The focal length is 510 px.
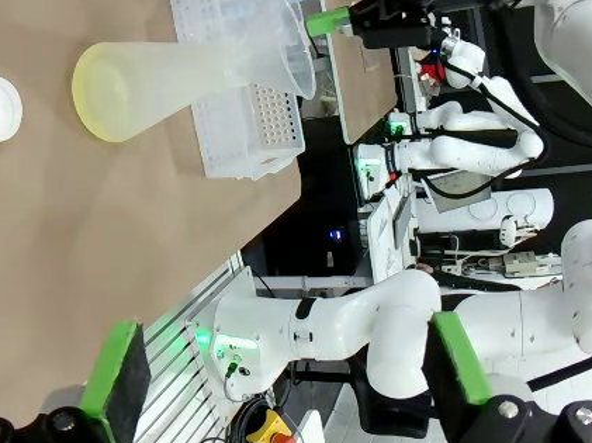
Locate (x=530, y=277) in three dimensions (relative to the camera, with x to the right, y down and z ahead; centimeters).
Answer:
(226.8, 56.7, 456.7)

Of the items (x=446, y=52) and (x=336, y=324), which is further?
(x=446, y=52)

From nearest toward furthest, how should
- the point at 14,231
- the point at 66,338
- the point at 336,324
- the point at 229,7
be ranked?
1. the point at 14,231
2. the point at 66,338
3. the point at 229,7
4. the point at 336,324

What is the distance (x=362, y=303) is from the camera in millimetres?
849

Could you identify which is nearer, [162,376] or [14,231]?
[14,231]

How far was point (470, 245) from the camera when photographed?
450.7cm

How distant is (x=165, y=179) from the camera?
1.949 feet

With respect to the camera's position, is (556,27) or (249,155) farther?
(249,155)

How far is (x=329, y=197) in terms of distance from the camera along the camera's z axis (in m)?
1.995

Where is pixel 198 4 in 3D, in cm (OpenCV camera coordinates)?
(-12.3, -27.2, 59.6)

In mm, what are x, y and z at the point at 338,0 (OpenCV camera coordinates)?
(163, -835, 1806)

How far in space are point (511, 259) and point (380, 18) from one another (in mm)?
4708

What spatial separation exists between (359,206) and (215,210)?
1290mm

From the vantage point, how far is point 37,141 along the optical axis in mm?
410

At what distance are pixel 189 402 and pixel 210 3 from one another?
2.087 ft

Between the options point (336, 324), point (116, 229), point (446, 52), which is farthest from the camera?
point (446, 52)

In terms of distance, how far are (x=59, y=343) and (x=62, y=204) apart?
0.128m

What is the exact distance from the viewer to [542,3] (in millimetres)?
411

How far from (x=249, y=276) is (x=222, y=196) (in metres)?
0.338

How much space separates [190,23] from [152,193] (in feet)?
0.748

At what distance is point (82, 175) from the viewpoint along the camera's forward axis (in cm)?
46.4

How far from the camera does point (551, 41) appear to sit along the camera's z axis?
424 mm

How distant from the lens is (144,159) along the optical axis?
1.825ft
